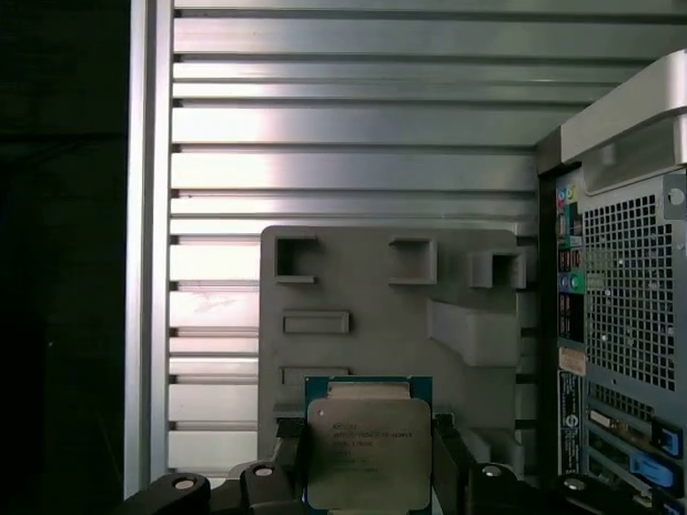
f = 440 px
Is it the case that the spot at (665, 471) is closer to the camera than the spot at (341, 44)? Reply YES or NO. YES
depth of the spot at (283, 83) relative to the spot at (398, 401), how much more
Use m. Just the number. 0.237
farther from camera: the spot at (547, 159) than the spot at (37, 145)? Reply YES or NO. NO
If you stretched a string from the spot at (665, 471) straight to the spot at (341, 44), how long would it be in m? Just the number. 0.385
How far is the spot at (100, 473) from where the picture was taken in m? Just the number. 1.191
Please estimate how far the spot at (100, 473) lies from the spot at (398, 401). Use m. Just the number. 1.363
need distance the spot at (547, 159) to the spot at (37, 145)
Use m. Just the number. 1.340
